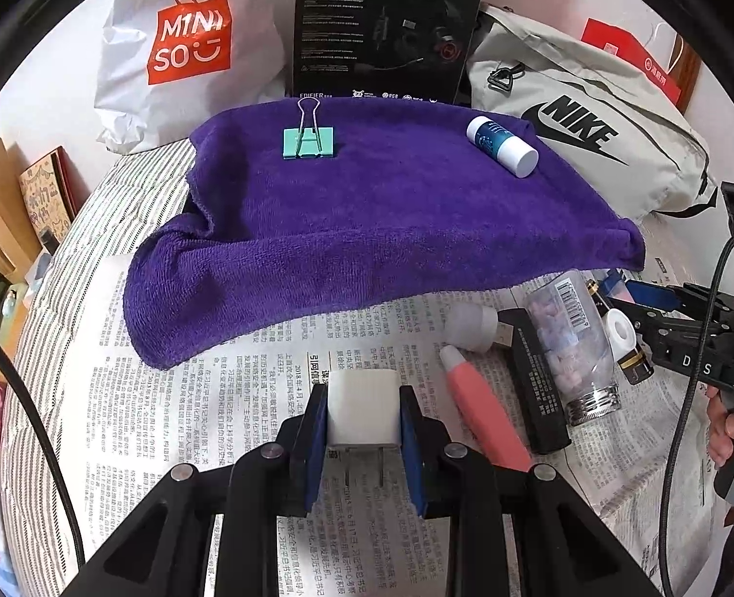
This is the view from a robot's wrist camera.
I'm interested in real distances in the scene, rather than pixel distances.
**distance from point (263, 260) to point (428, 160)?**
Just about 191 millimetres.

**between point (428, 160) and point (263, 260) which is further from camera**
It would be point (428, 160).

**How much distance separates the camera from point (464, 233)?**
I'd estimate 140 millimetres.

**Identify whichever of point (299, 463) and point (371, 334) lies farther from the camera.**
Point (371, 334) is the more distant one.

